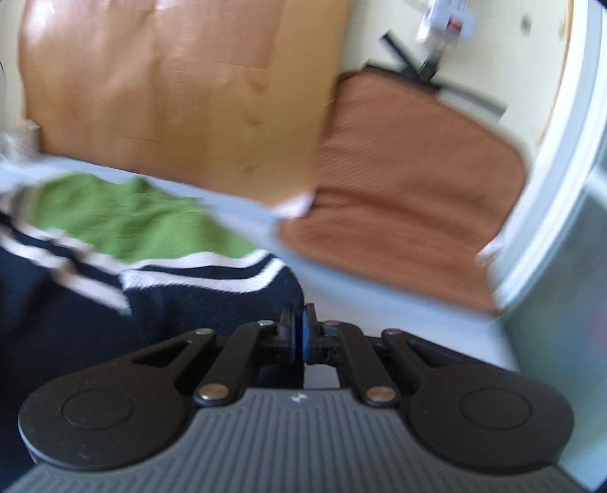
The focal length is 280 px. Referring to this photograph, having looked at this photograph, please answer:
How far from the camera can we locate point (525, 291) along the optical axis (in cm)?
35.0

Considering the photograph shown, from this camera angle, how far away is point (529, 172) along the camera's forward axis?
0.323 meters

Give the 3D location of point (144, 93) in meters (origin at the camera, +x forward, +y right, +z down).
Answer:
(0.360, -0.242, -0.241)

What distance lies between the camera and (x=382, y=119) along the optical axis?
33.0cm

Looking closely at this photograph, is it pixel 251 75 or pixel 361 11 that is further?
pixel 251 75

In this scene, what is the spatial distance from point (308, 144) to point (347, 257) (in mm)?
161

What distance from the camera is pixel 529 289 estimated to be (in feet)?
1.133

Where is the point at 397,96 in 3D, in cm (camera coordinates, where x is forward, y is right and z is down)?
(31.1, 13.1, -19.0)

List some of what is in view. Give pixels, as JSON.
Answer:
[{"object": "sweater", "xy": [212, 299]}]

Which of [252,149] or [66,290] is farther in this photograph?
[252,149]

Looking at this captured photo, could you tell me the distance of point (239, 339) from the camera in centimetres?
8.3

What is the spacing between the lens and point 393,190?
1.235 ft

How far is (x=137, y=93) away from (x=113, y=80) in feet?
0.211

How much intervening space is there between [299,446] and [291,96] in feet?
1.226

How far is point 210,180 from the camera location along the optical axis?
0.429 m

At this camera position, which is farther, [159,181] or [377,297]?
[159,181]

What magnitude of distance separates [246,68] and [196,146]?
145 millimetres

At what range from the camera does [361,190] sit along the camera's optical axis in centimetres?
38.7
